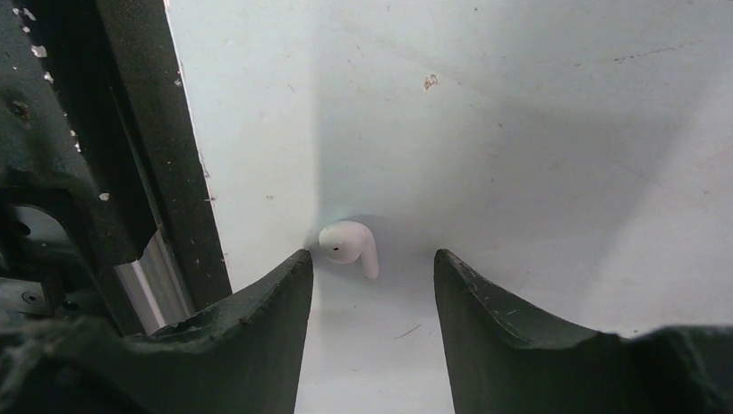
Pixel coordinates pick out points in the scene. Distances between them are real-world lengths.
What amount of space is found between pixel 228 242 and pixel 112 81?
6.5 centimetres

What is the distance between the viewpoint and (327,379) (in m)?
0.209

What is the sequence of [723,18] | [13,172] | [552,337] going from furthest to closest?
[13,172], [723,18], [552,337]

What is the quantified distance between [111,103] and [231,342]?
0.096 meters

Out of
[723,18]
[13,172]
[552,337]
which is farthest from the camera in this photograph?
[13,172]

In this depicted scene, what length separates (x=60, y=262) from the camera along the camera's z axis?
144 millimetres

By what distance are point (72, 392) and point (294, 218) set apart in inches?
4.09

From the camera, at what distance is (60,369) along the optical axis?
3.6 cm

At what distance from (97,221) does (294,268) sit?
77mm

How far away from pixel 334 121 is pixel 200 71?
40mm

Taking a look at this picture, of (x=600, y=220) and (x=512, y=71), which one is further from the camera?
(x=600, y=220)

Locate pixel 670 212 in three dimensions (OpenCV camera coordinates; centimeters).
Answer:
(11.2, 0.2, 13.8)

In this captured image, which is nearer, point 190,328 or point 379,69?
point 190,328

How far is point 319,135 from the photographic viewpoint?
12.0 centimetres

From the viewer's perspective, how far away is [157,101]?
0.122 meters

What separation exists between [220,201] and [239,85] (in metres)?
0.044

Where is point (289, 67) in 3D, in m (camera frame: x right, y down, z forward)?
(-0.021, -0.039, 0.108)

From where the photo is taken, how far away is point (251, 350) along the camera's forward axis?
7.8 cm

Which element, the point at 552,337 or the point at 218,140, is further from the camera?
the point at 218,140

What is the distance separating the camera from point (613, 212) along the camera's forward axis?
13.8 cm

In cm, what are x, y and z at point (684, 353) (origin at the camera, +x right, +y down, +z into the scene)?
(2.7, 1.2, 3.2)

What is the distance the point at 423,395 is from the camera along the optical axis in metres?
0.220

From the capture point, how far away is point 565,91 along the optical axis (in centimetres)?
11.1
